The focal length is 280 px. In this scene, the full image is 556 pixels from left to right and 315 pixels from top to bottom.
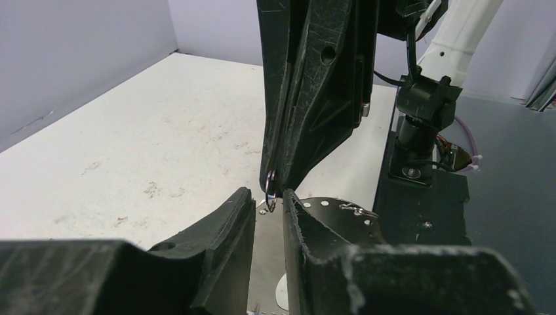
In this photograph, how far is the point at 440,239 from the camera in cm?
39.6

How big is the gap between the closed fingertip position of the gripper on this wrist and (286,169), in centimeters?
1.7

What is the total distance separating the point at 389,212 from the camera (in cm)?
43.2

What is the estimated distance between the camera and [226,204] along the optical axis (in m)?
0.115

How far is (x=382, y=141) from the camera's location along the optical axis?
1.848 ft

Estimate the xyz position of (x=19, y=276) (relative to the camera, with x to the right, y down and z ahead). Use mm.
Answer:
(-28, 13, 31)

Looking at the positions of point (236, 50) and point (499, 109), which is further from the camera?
point (236, 50)

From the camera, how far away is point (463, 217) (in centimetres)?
42.3

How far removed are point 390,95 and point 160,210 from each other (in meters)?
0.580

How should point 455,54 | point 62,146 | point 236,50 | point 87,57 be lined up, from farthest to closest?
point 236,50 > point 87,57 > point 62,146 > point 455,54

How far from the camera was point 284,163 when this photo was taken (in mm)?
157

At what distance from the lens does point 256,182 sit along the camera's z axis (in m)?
0.485

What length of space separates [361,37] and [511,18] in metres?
0.659

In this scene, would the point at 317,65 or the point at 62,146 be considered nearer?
the point at 317,65

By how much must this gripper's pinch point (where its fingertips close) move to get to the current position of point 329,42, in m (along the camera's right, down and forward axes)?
(0.033, -0.080, 0.002)

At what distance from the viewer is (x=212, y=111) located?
65.4 cm

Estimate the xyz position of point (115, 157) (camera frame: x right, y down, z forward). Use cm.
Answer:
(-30.7, -0.7, 53.6)

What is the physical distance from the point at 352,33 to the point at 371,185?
1.180ft

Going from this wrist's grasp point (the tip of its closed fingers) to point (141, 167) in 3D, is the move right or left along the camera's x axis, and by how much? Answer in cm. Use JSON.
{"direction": "left", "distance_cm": 24.0}

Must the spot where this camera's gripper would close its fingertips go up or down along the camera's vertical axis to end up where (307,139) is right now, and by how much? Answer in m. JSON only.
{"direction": "up", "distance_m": 0.029}

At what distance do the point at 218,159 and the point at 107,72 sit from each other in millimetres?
481

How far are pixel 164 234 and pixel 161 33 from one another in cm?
73.5

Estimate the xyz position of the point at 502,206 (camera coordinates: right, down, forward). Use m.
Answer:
(0.353, 0.071, 0.438)

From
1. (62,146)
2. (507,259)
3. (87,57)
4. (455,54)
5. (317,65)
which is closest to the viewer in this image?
(317,65)

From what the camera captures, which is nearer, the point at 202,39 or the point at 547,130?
the point at 547,130

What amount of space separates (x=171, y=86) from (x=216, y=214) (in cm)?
72.2

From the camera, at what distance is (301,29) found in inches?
6.38
